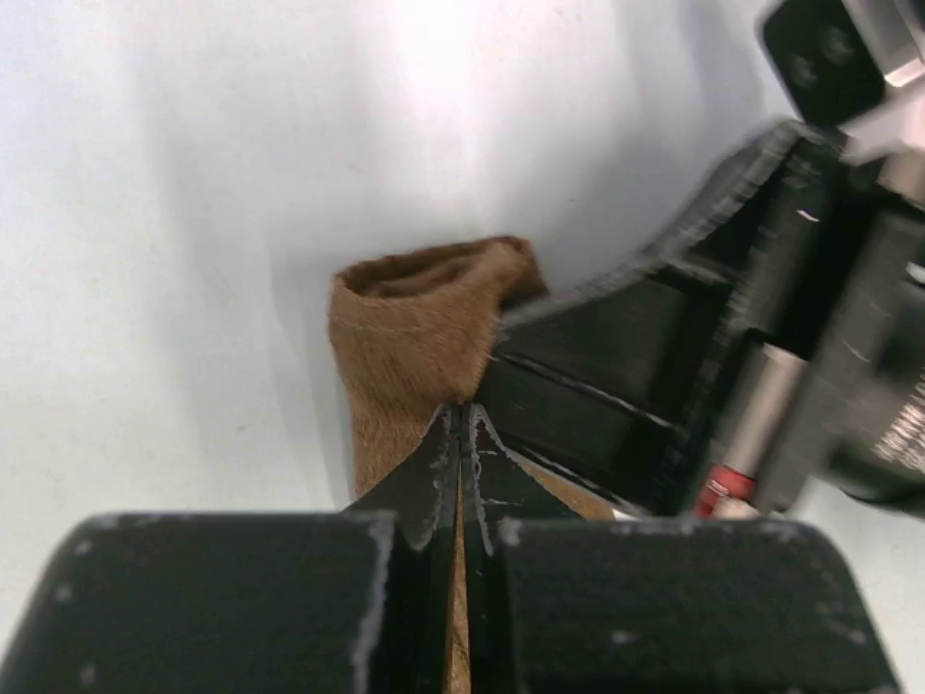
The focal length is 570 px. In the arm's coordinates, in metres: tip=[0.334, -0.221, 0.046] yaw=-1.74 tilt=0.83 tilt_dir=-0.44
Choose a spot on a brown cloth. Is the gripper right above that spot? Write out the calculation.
Brown cloth: at (412, 324)
Where the gripper would land: (453, 408)
Gap right in the image ≈ -0.010 m
Gap up in the image ≈ 0.023 m
Image right, in the arm's axes = (cos(yaw), sin(yaw)) = (cos(-1.74), sin(-1.74)) = (-0.168, -0.986)
Image up, in the arm's axes = (-sin(yaw), cos(yaw)) = (0.986, -0.168)
Move = gap right × image right + gap up × image up = -0.010 × (-0.168, -0.986) + 0.023 × (0.986, -0.168) = (0.024, 0.006) m
Target = tip + move = (0.334, -0.221) + (0.024, 0.006) = (0.358, -0.215) m
Distance to move = √(0.024² + 0.006²) = 0.025 m
Lined up (within 0.02 m)? 0.025 ≥ 0.02, so no
